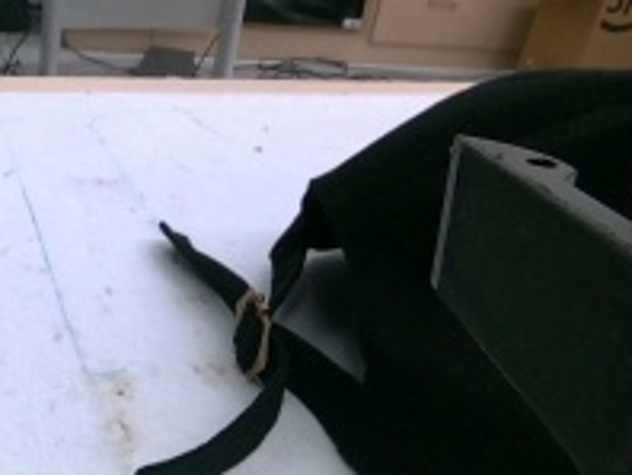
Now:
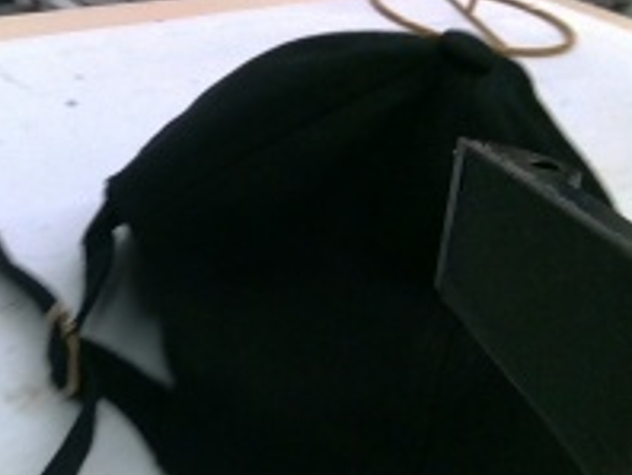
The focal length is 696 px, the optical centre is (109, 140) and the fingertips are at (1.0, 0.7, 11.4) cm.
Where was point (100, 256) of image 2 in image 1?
[290, 264]
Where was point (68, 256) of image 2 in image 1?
[255, 267]
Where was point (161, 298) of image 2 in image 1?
[355, 297]
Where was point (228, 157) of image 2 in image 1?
[432, 165]
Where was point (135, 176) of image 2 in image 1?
[337, 180]
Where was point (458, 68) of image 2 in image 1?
out of view
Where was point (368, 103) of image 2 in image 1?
[586, 123]
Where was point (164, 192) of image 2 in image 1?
[370, 188]
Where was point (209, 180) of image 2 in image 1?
[412, 184]
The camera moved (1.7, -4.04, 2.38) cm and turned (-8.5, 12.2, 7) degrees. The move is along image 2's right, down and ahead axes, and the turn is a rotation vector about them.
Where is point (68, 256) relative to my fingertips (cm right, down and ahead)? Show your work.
Same point in image 1: (255, 267)
Lens distortion: small
Corrected for the turn = (255, 267) rotated by (8.5, -12.2, -7) degrees = (111, 151)
Parallax in y = 151 − 256 = -105 px
Pixels from centre = 151 − 140 = 11 px
Depth = (focal length × move down − pixels from centre × move ahead) ÷ parallax = (696 × (-4.04) − 11 × 2.38) ÷ (-105) = (-2811.84 − 26.18) ÷ (-105) = -2838.02 ÷ (-105) = 27.0 cm
Right of the camera = (x − centre x) × depth ÷ focal length = (68 − 109) × 27.0 ÷ 696 = -1.6 cm
Down from the camera = (y − centre y) × depth ÷ focal length = (256 − 140) × 27.0 ÷ 696 = 4.5 cm
Offset = (right, down, depth) − fingertips = (-1.6, 4.5, 27.0) − (1.0, 0.7, 11.4) = (-2.6, 3.8, 15.6) cm
Between the fingers? no
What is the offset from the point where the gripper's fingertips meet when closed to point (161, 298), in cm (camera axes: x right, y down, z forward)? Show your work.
Same point in image 1: (355, 297)
Lens distortion: small
Corrected for the turn = (355, 297) rotated by (8.5, -12.2, -7) degrees = (205, 166)
Parallax in y = 166 − 298 = -132 px
Pixels from centre = 166 − 140 = 26 px
Depth = (focal length × move down − pixels from centre × move ahead) ÷ parallax = (696 × (-4.04) − 26 × 2.38) ÷ (-132) = (-2811.84 − 61.88) ÷ (-132) = -2873.72 ÷ (-132) = 21.8 cm
Right of the camera = (x − centre x) × depth ÷ focal length = (161 − 109) × 21.8 ÷ 696 = 1.6 cm
Down from the camera = (y − centre y) × depth ÷ focal length = (298 − 140) × 21.8 ÷ 696 = 4.9 cm
Offset = (right, down, depth) − fingertips = (1.6, 4.9, 21.8) − (1.0, 0.7, 11.4) = (0.6, 4.2, 10.4) cm
Between the fingers? no
